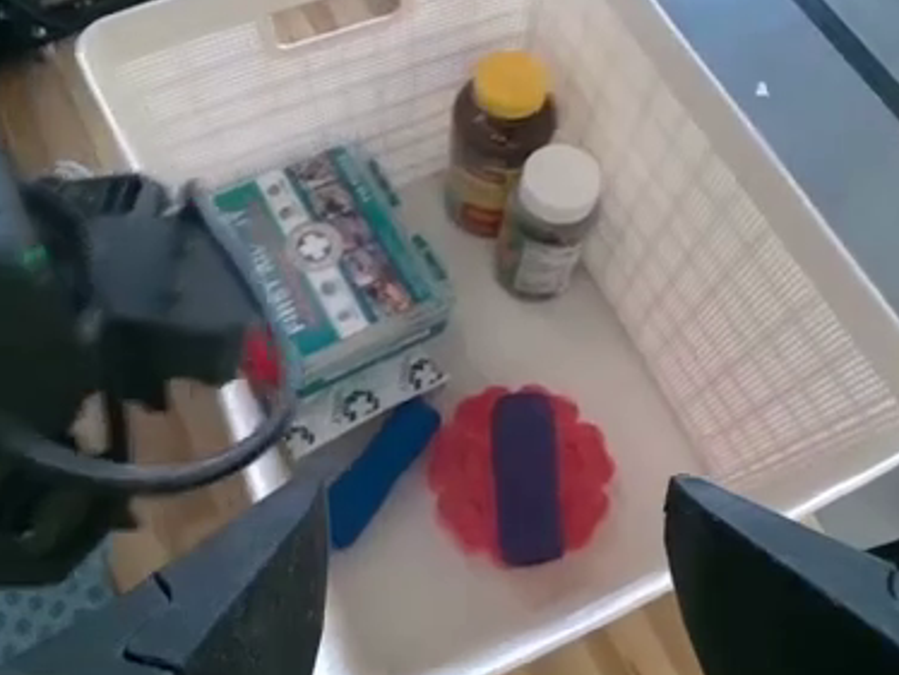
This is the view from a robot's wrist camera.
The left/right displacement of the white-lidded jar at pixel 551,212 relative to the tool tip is 2.5 in to the right.
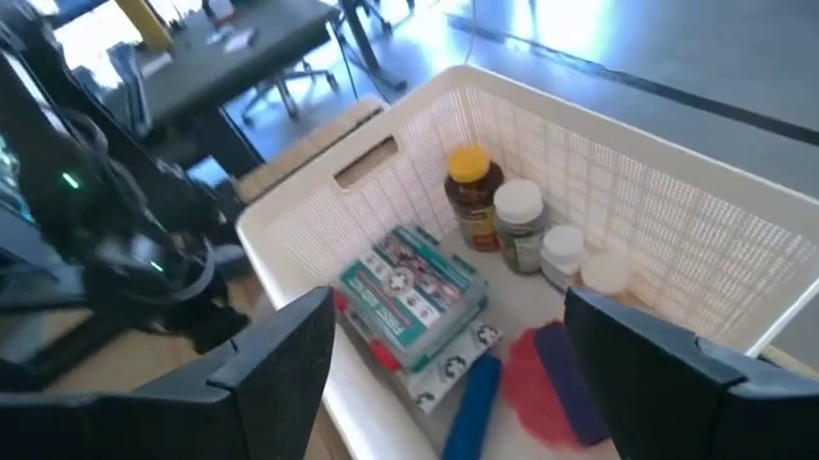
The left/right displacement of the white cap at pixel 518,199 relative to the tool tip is 3.8 in to the right.
